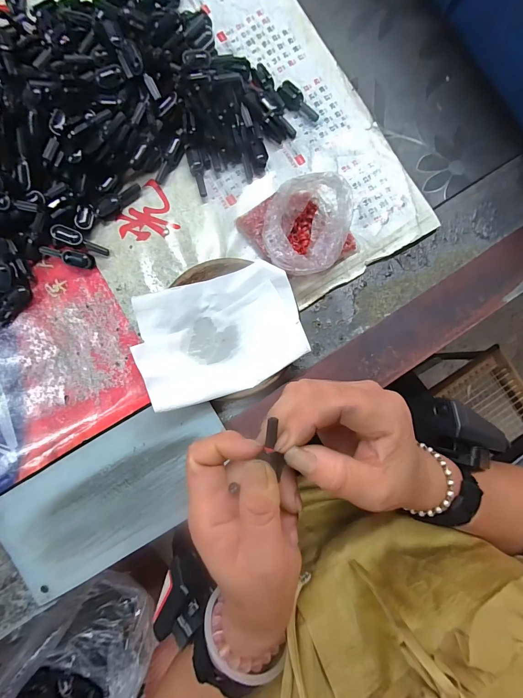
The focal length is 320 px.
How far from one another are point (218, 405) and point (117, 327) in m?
0.11

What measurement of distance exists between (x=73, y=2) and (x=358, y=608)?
1.799 feet

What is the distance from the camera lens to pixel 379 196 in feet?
0.93

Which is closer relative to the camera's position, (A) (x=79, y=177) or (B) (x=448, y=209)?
(A) (x=79, y=177)

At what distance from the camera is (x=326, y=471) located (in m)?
0.17

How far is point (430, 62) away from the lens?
294 mm

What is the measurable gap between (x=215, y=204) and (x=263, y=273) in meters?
0.08

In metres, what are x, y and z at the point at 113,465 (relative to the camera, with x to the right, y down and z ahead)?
(-0.120, 0.094, 0.259)

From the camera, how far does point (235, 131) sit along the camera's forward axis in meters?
0.26

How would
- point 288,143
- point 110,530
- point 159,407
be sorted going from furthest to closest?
point 288,143 > point 110,530 > point 159,407

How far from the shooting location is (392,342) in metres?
0.28

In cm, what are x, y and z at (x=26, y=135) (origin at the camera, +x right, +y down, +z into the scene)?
(-17.5, -15.9, 23.7)

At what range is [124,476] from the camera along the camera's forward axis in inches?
10.21

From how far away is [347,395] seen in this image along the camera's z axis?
0.17 m

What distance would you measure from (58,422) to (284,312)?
0.21m

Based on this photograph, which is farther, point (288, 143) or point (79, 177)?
point (288, 143)

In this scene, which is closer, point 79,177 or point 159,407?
point 159,407

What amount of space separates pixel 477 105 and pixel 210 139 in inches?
9.57

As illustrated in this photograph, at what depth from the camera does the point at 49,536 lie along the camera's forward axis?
10.08 inches

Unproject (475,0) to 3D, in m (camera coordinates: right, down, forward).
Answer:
(0.170, -0.277, 0.255)

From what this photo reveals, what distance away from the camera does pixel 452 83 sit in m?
0.29

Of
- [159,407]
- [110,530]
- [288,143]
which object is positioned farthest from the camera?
[288,143]

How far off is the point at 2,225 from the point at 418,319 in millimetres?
353
